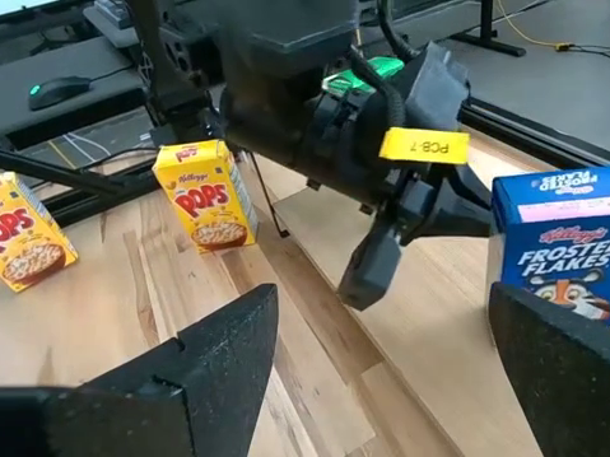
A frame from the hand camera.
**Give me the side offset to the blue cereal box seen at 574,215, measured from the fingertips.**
0.101 metres right

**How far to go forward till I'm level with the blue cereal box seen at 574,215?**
0.102 metres

